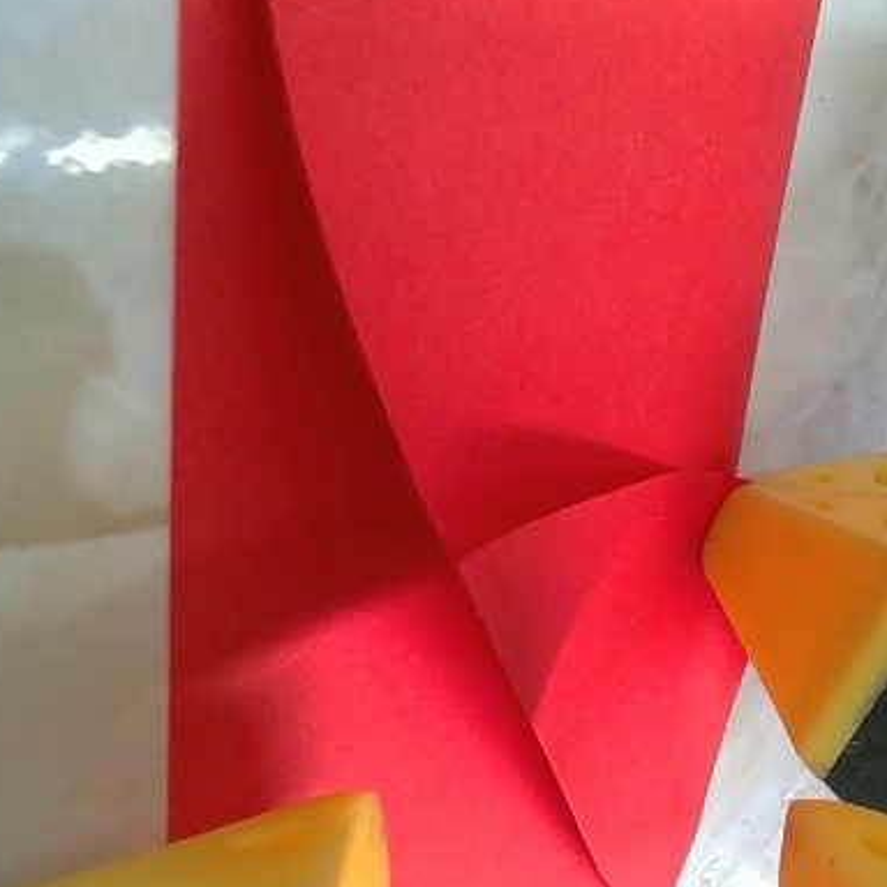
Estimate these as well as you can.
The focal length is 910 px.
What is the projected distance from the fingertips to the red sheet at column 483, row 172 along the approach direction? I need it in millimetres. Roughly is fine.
31 millimeters along the approach axis.
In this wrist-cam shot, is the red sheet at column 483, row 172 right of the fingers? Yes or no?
No
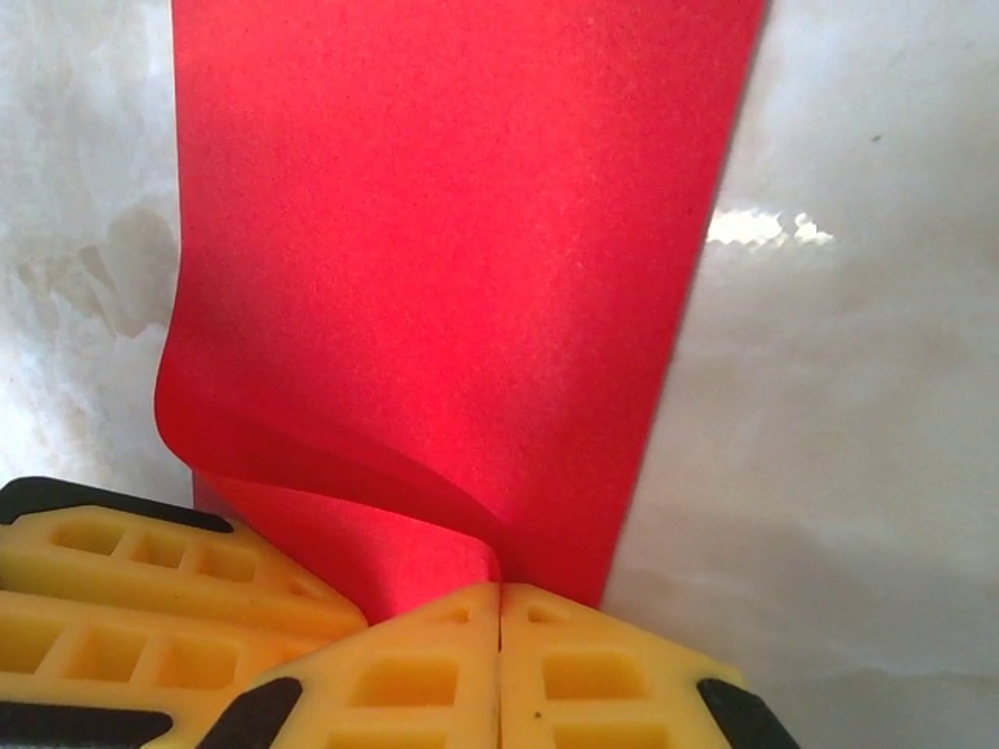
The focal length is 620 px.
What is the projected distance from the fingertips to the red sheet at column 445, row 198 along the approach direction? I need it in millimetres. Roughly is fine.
15 millimeters along the approach axis.
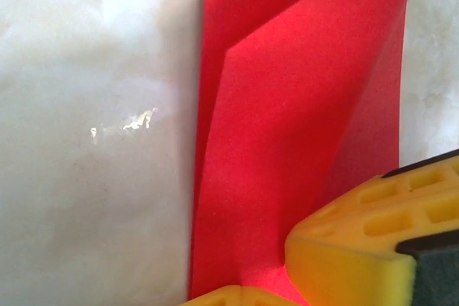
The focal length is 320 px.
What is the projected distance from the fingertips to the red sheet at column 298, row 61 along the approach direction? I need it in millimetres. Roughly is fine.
33 millimeters along the approach axis.
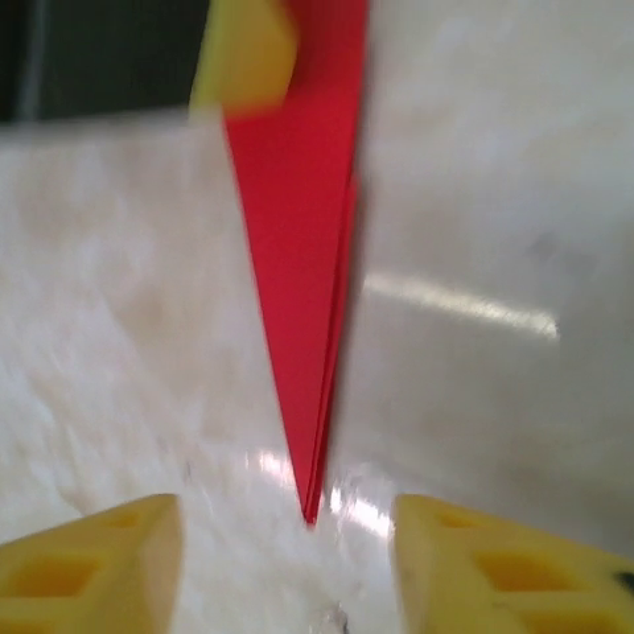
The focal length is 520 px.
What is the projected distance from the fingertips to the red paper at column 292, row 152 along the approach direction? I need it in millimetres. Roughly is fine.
90 millimeters along the approach axis.
